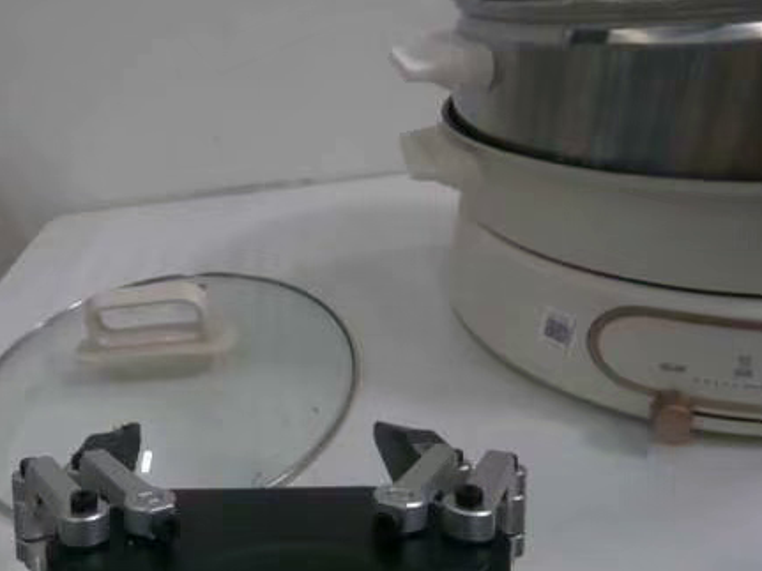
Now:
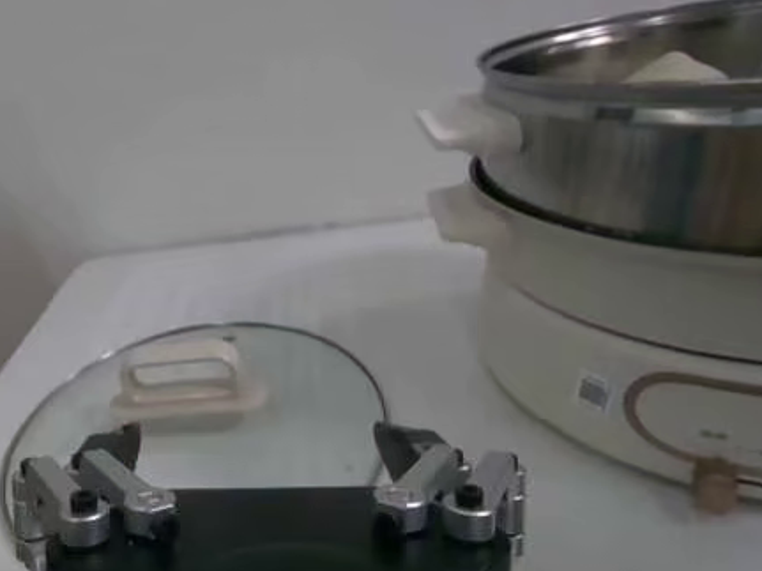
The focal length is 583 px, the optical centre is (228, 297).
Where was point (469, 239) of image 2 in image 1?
[440, 177]
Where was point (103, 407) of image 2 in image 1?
[70, 353]
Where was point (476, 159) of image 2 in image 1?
[449, 100]
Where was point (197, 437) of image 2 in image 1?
[164, 382]
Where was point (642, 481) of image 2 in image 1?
[604, 419]
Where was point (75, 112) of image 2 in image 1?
[44, 58]
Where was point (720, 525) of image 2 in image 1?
[676, 458]
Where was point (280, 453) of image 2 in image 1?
[248, 396]
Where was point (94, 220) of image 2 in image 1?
[65, 172]
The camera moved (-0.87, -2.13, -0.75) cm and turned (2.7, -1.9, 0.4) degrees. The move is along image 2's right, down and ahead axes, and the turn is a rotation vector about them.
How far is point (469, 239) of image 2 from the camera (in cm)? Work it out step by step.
Same point in image 1: (440, 177)
Lens distortion: small
Without the rotation = (440, 177) rotated by (-2.7, 1.9, -0.4) degrees = (459, 203)
Parallax in y = 203 - 239 = -36 px
Pixels from centre = 203 - 297 = -94 px
Depth = (focal length · move down - pixels from centre · move ahead) / parallax = (583 · (-2.13) - (-94) · (-0.75)) / (-36) = (-1241.79 - 70.5) / (-36) = -1312.29 / (-36) = 36.5 cm
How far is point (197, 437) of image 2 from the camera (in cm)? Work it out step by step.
Same point in image 1: (164, 382)
Lens distortion: small
Without the rotation = (164, 382) rotated by (-2.7, 1.9, -0.4) degrees = (184, 410)
Parallax in y = 410 - 437 = -27 px
Pixels from centre = 410 - 297 = 113 px
Depth = (focal length · move down - pixels from centre · move ahead) / parallax = (583 · (-2.13) - 113 · (-0.75)) / (-27) = (-1241.79 - (-84.75)) / (-27) = -1157.04 / (-27) = 42.9 cm
